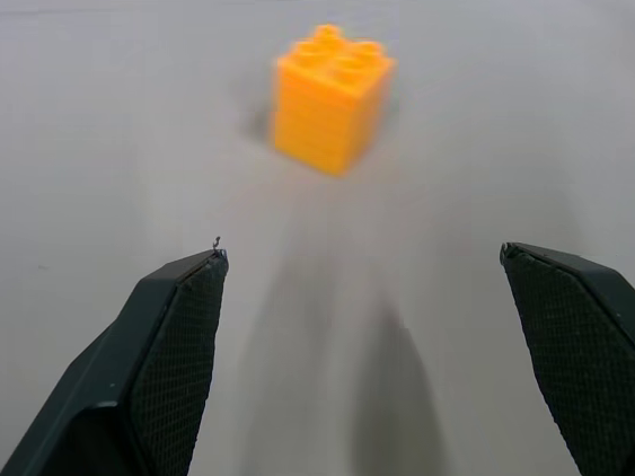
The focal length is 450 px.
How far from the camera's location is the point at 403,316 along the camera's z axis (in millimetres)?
143

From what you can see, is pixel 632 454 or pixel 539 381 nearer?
pixel 632 454

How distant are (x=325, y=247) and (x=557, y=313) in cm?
9.1

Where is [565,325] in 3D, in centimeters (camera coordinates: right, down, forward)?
(4.2, 1.5, 7.4)

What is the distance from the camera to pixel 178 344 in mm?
70

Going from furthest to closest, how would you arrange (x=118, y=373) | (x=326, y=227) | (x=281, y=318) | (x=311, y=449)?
(x=326, y=227) → (x=281, y=318) → (x=311, y=449) → (x=118, y=373)

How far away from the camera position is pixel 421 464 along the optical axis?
11.4cm

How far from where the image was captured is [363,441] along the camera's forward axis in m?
0.12

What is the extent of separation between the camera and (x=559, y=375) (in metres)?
0.08

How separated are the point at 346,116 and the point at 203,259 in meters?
0.09

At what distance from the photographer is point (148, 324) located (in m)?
0.07

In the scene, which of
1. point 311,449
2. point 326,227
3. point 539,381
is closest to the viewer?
point 539,381

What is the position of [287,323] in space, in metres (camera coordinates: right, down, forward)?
(-0.009, 0.026, 0.136)

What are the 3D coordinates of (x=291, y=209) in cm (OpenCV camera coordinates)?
(-1.0, -1.1, 17.0)

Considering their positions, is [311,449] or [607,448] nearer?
[607,448]

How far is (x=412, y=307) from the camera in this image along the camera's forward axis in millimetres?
146

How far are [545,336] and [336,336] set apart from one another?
0.219ft

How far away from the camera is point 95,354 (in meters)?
0.06

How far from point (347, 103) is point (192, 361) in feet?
0.36

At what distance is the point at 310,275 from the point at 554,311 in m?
0.08

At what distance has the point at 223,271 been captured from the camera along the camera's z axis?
0.10 m
